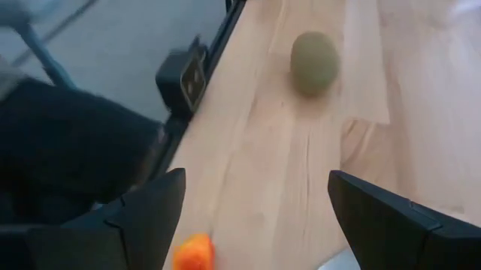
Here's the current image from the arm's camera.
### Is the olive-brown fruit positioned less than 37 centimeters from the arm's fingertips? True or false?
true

